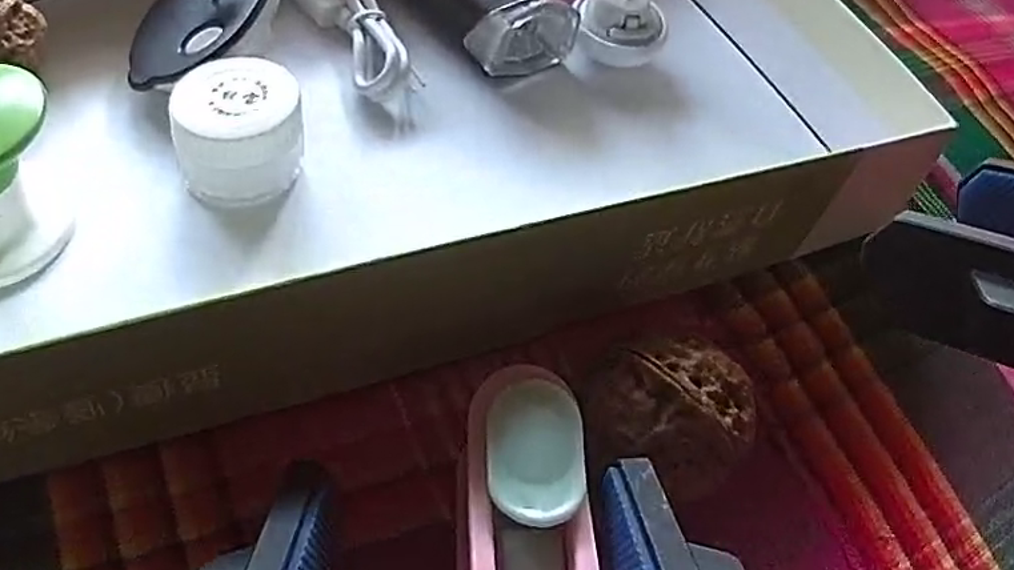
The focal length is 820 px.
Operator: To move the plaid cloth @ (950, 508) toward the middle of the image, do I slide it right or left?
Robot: left
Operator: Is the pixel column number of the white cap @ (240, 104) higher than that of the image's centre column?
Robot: no
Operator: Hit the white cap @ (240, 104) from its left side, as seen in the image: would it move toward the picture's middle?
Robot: yes
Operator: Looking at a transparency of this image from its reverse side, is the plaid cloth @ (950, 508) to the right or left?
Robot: left
